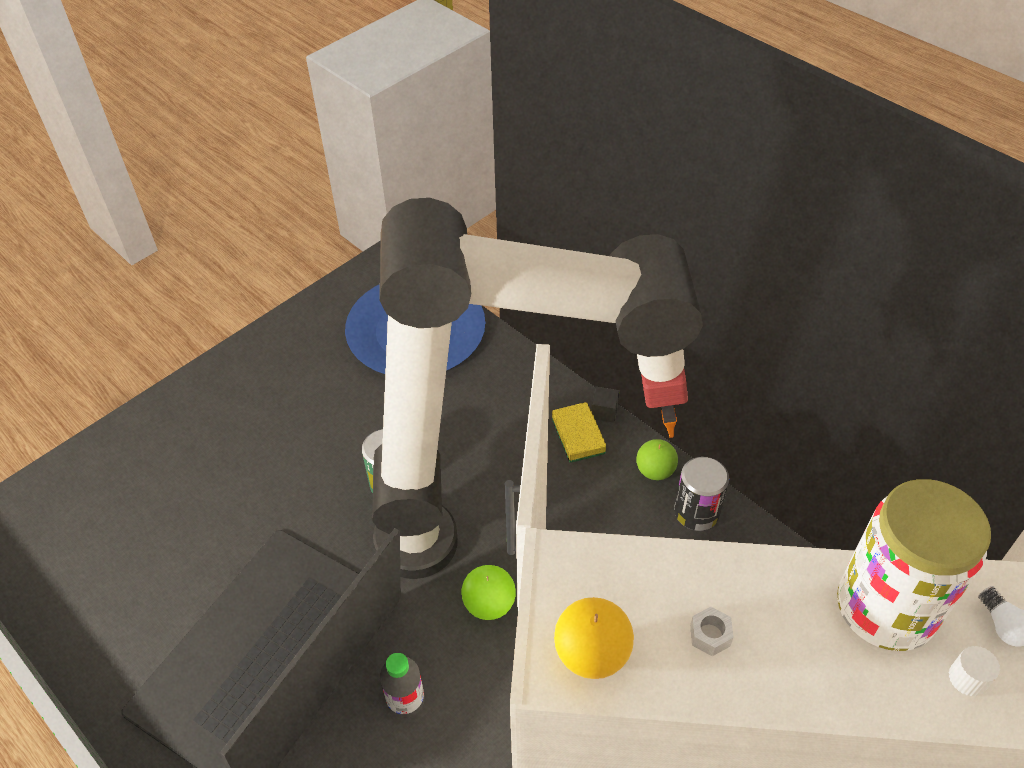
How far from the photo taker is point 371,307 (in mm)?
1930

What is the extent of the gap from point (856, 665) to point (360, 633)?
2.623 feet

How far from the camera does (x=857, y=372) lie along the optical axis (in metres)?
1.772

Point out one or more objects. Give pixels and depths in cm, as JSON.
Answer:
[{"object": "jar", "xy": [913, 564], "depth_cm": 73.6}, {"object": "nut", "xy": [716, 621], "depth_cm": 84.0}]

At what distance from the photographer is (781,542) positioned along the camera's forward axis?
1599 millimetres

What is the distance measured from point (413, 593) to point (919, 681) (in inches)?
34.90

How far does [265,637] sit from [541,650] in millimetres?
784

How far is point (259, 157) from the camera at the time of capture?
10.752 feet

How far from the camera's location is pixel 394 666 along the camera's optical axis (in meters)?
1.344

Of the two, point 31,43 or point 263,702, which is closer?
point 263,702

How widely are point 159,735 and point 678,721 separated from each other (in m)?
0.902

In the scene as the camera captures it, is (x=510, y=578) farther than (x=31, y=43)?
No

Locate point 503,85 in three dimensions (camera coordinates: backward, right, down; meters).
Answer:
(-2.044, -0.017, -0.611)

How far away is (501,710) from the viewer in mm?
1431

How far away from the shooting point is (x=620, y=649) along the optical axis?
784mm

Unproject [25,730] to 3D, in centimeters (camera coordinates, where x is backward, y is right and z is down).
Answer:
(-207.0, -100.9, 71.9)

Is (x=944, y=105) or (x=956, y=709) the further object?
(x=944, y=105)

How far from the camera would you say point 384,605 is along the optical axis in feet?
4.841
